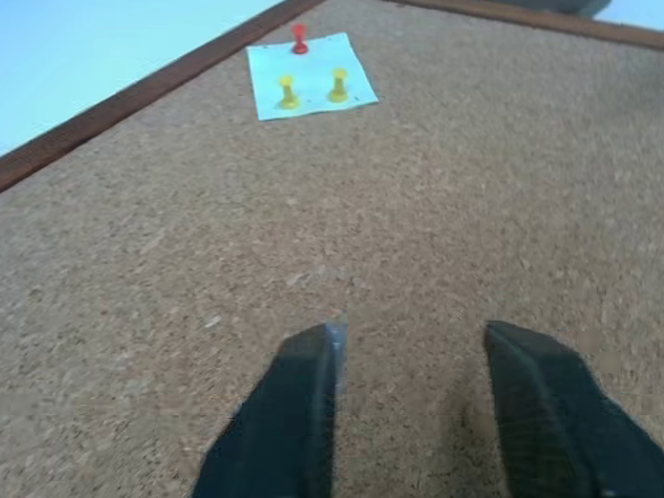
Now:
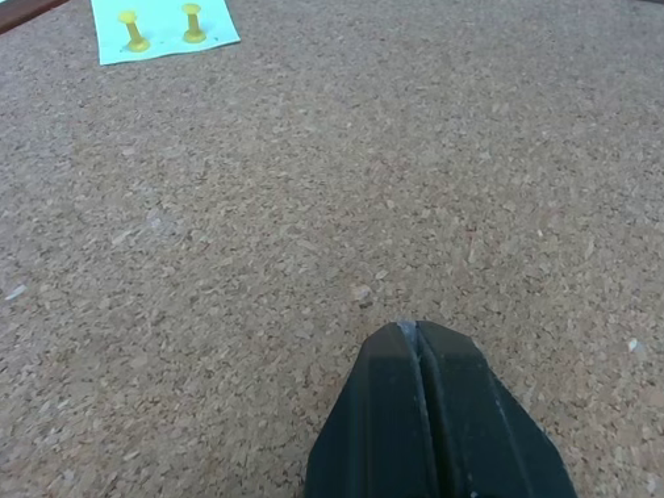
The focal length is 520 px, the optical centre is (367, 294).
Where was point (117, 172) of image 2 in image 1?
[284, 220]
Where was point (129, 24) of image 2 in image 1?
[285, 86]
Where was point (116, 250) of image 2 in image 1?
[291, 290]
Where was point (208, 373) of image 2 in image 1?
[379, 405]
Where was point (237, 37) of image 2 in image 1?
[375, 98]
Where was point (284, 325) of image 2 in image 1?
[441, 368]
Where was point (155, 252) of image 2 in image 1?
[324, 295]
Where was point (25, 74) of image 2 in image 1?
[198, 127]
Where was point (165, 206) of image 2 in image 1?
[328, 254]
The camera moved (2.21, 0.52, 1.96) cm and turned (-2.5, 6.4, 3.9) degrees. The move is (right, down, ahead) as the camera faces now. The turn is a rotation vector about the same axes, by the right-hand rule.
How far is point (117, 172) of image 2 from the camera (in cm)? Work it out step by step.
Same point in image 1: (284, 220)
Lens distortion: small
With the camera's turn undone = (284, 220) rotated by (2.5, -6.4, -3.9) degrees = (216, 203)
Parallax in x = 216 - 117 = 99 px
Pixels from centre = 216 - 367 = -151 px
Depth = (focal length · move right - pixels from centre · move ahead) / parallax = (520 · 2.21 - (-151) · 1.96) / 99 = (1149.2 - (-295.96)) / 99 = 1445.16 / 99 = 14.6 cm
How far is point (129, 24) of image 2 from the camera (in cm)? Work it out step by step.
Same point in image 1: (285, 86)
Lens distortion: small
With the camera's turn undone = (285, 86) rotated by (2.5, -6.4, -3.9) degrees = (206, 62)
Parallax in x = 206 - 129 = 77 px
Pixels from centre = 206 - 367 = -161 px
Depth = (focal length · move right - pixels from centre · move ahead) / parallax = (520 · 2.21 - (-161) · 1.96) / 77 = (1149.2 - (-315.56)) / 77 = 1464.76 / 77 = 19.0 cm
